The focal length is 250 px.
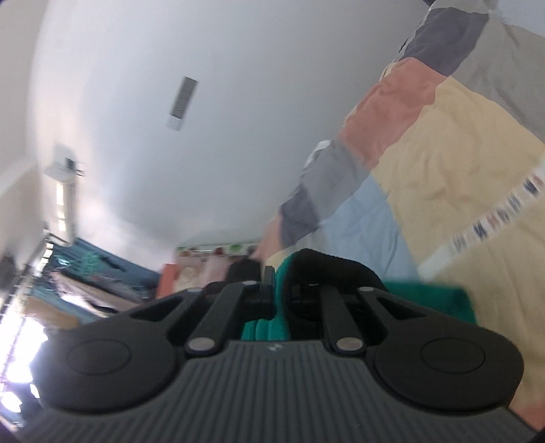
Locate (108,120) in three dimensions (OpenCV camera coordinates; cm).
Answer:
(-114.6, -63.0, 134.8)

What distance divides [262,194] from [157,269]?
51.04 inches

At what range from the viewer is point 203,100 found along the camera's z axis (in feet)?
4.443

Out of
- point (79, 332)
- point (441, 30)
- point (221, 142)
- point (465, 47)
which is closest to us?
point (79, 332)

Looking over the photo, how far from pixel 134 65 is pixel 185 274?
162.5 centimetres

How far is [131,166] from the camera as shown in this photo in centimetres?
156.2

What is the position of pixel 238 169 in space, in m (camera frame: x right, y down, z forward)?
(-0.260, -0.291, 1.643)

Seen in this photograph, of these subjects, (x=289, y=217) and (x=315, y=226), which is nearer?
(x=315, y=226)

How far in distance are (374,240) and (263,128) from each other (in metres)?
1.272

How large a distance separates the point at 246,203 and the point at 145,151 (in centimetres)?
80.6

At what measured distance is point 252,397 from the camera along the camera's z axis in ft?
0.132

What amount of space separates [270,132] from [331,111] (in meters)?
0.397

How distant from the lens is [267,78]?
130.1 centimetres

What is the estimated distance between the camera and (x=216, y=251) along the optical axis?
1.971 meters

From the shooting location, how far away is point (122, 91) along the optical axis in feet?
4.109

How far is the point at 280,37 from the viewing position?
1152 mm

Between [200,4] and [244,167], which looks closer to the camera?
[200,4]

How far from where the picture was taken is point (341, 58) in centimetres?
122.9

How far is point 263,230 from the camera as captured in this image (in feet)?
6.374

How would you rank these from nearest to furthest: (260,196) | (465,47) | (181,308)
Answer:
(181,308)
(465,47)
(260,196)

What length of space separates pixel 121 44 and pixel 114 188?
3.512 feet

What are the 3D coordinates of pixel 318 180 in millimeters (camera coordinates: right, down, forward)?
(88, -73, 544)

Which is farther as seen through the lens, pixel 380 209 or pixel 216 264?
pixel 216 264
